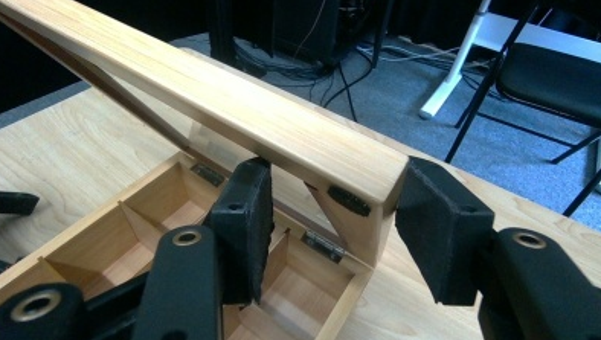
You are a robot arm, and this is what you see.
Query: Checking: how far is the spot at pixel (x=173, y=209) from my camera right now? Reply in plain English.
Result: I'd estimate 36.9 cm.
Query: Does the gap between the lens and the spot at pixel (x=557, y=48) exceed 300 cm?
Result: Nope.
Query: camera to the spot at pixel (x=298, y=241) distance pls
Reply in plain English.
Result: The camera is 29.4 cm from the spot at pixel (x=298, y=241).
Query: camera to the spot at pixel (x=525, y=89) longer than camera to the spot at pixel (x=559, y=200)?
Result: Nope.
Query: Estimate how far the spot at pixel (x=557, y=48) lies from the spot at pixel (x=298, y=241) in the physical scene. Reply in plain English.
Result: Roughly 164.8 cm in a straight line.
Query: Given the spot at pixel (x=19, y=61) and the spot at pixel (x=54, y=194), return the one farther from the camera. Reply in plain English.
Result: The spot at pixel (x=19, y=61), I'd say.
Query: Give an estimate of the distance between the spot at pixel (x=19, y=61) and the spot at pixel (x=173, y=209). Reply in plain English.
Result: About 110.9 cm apart.
